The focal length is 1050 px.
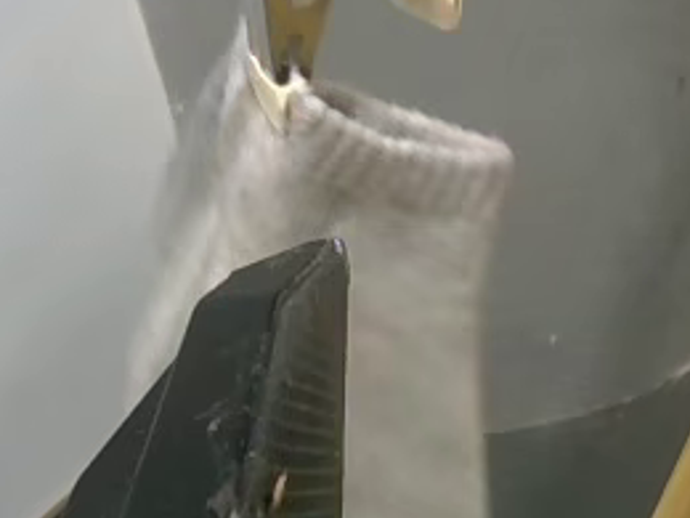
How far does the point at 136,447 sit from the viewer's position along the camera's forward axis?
0.239 ft

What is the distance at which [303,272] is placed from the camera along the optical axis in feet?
0.293

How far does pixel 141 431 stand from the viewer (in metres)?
0.074

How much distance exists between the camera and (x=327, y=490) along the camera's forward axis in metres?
0.085

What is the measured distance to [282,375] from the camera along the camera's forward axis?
0.077 meters
